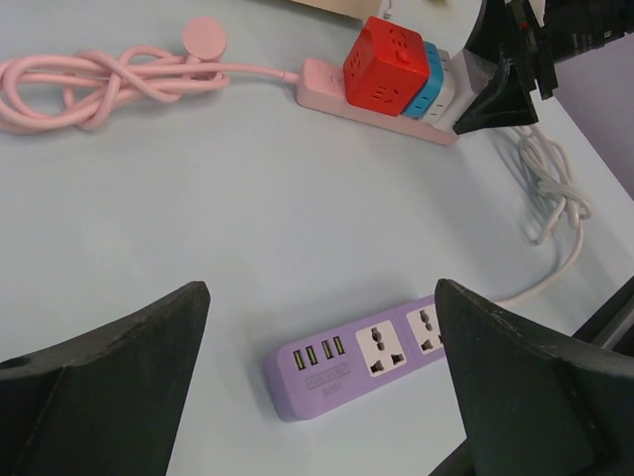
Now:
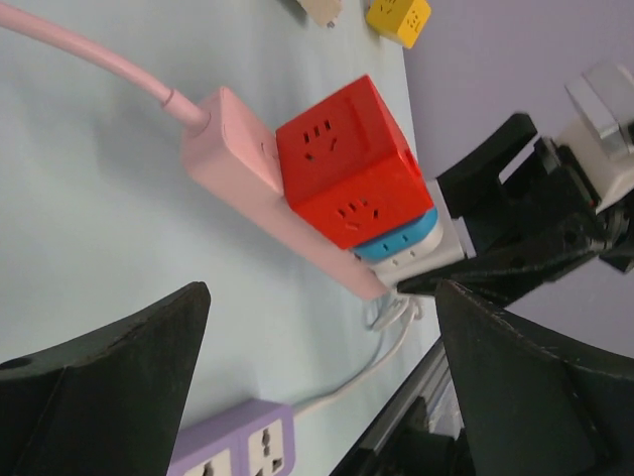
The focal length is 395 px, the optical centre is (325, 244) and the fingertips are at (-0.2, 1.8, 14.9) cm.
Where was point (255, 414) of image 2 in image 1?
[411, 301]
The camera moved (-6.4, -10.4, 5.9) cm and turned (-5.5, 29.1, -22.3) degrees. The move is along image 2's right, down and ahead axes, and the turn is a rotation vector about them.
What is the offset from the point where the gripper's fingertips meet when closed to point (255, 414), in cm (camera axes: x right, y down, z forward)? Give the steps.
Same point in image 1: (411, 301)
Lens distortion: small
Corrected for the turn = (411, 301) rotated by (5.5, -29.1, 22.3) degrees = (189, 253)
Parallax in y = 253 − 414 = -161 px
Pixels from centre = 253 − 244 = 9 px
Depth = (focal length × move down − pixels from centre × move ahead) / parallax = (395 × (-10.4) − 9 × 5.9) / (-161) = (-4108 − 53.1) / (-161) = -4161.1 / (-161) = 25.8 cm
Right of the camera = (x − centre x) × depth / focal length = (255 − 325) × 25.8 / 395 = -4.6 cm
Down from the camera = (y − centre y) × depth / focal length = (414 − 244) × 25.8 / 395 = 11.1 cm
From the fingertips = (right, down, depth) − fingertips = (-4.6, 11.1, 25.8) − (-0.2, 1.8, 14.9) = (-4.4, 9.3, 10.9) cm
Between the fingers? no
